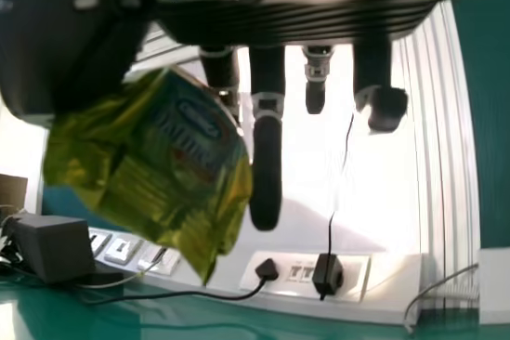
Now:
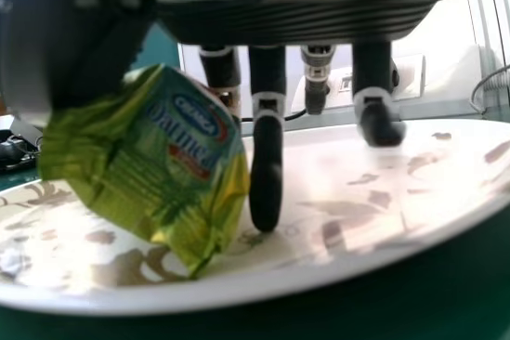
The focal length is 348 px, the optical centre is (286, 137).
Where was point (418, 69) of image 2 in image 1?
[362, 273]
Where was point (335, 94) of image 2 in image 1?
[283, 281]
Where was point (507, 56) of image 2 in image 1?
[448, 266]
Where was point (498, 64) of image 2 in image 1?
[438, 275]
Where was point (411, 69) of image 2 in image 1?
[357, 271]
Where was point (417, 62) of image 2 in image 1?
[363, 265]
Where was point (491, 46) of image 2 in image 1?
[434, 253]
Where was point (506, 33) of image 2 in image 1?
[450, 244]
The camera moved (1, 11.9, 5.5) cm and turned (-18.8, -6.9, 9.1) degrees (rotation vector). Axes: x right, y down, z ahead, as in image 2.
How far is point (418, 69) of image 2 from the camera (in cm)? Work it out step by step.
In image 1: (362, 273)
Lens distortion: too large to triangulate
Depth by eye ≈ 51.2 cm
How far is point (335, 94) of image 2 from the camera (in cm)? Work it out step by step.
In image 1: (283, 281)
Lens distortion: too large to triangulate
Depth by eye ≈ 57.3 cm
